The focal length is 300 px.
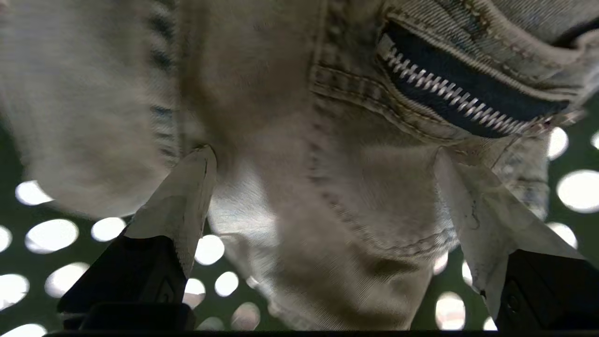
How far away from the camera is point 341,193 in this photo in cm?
13.2

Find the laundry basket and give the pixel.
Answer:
[28,262]

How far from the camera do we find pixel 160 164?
134mm

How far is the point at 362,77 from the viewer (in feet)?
0.394

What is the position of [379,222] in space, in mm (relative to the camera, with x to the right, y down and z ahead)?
(34, 24, 133)

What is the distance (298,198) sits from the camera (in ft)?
0.451

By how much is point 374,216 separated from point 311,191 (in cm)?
2.9

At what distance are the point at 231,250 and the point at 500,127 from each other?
0.434 feet

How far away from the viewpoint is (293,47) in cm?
11.8

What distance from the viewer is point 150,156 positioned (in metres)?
0.134

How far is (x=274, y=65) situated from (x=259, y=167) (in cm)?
4.3

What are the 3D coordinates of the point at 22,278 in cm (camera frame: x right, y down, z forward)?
(-13.9, 5.6, 15.3)

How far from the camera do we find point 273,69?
122 millimetres

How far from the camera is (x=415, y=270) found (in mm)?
144
